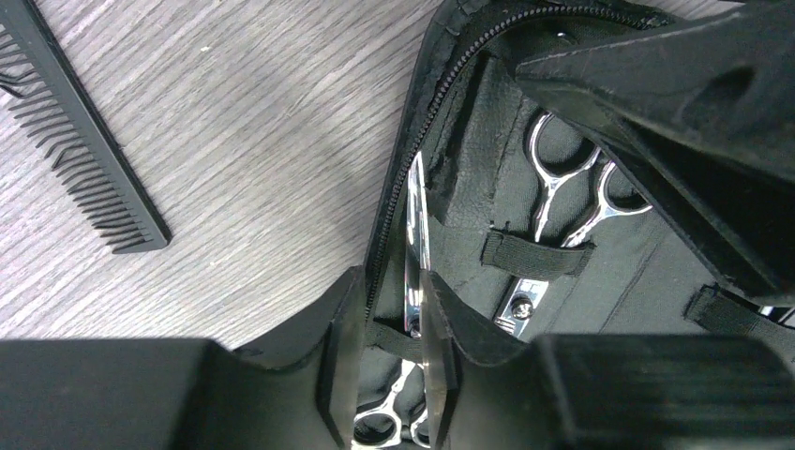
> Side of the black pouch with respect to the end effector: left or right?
right
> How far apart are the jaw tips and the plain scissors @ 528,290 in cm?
5.6
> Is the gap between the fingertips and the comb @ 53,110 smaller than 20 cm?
yes
